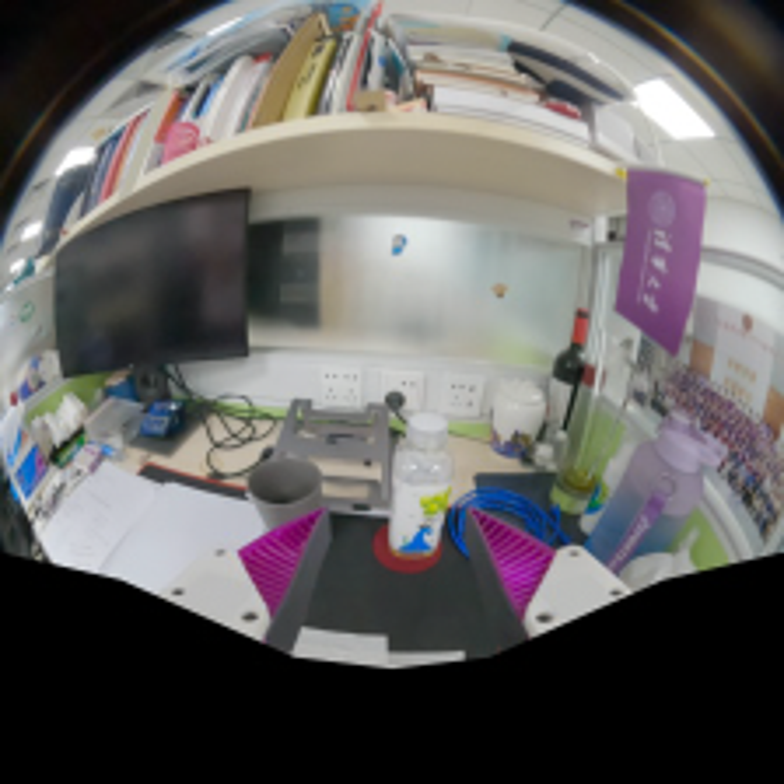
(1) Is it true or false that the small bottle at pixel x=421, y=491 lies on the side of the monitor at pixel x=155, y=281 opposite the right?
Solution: false
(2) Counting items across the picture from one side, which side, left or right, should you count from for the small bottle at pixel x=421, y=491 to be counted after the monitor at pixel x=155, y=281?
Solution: left
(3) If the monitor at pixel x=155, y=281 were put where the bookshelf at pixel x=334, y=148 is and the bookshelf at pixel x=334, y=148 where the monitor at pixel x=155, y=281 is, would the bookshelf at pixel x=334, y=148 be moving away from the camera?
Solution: yes
